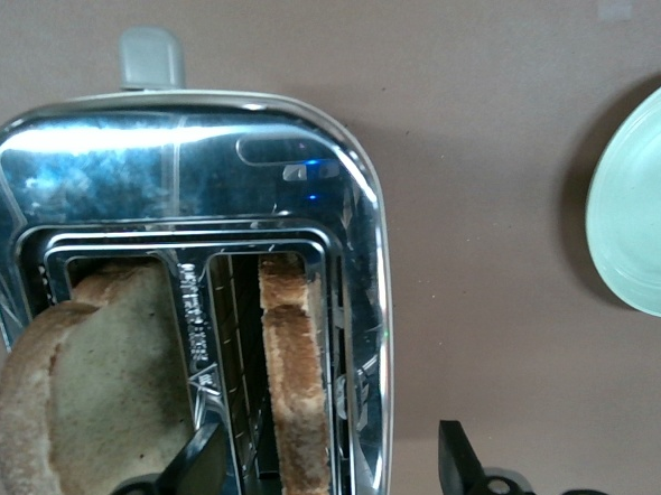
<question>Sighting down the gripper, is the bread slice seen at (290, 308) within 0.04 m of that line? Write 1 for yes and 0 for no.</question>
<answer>0</answer>
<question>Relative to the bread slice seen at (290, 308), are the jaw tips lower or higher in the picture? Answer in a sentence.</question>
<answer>The jaw tips are lower in the picture.</answer>
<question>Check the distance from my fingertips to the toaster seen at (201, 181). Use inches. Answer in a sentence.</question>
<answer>From the fingertips, the distance to the toaster seen at (201, 181) comes to 4.1 in.</answer>
